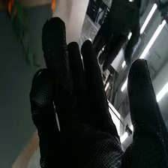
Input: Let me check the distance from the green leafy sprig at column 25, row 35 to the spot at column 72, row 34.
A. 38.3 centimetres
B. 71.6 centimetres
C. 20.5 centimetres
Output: C
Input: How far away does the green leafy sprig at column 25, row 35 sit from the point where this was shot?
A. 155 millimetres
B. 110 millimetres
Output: A
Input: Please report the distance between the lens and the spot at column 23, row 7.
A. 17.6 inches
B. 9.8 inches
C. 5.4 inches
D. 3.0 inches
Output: C
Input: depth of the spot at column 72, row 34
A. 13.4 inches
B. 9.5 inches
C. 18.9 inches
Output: A
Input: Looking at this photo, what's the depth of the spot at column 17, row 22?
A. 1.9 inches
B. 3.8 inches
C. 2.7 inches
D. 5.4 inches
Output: D
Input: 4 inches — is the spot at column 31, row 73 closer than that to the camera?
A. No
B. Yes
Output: A
